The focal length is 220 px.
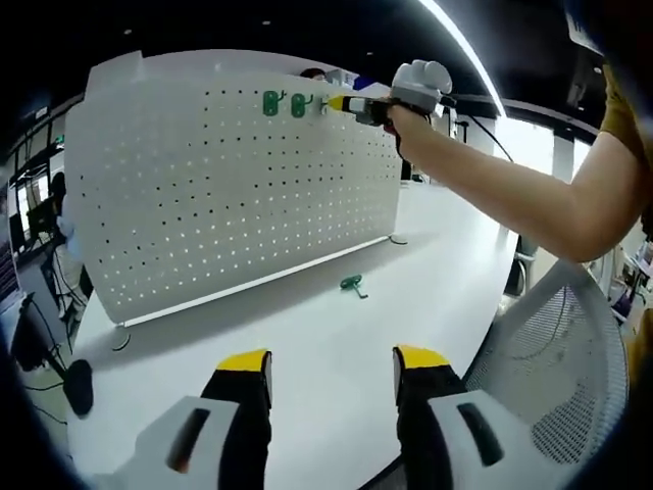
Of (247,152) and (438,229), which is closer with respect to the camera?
(247,152)

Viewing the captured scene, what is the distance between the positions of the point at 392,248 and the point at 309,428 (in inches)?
18.26

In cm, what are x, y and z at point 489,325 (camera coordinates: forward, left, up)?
(28.2, -27.6, -13.0)

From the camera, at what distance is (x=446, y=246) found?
56.7 cm

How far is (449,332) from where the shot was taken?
0.281 meters

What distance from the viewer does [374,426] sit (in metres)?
0.163

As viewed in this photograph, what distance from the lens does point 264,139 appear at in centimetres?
29.5

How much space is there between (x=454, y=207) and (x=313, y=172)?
3.267 feet

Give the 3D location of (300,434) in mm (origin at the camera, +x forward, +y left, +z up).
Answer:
(154, 29, -183)

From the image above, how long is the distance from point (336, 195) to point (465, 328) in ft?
1.142

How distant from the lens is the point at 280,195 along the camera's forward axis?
352 millimetres

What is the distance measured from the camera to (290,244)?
1.326 ft

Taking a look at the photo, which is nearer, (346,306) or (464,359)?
(464,359)

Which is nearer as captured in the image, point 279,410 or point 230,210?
point 279,410

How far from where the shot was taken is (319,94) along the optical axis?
314 mm

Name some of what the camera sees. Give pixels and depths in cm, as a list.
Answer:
- bare forearm (490,183): 18.7 cm

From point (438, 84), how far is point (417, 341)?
0.348m

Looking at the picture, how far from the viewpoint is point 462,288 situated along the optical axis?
1.254ft
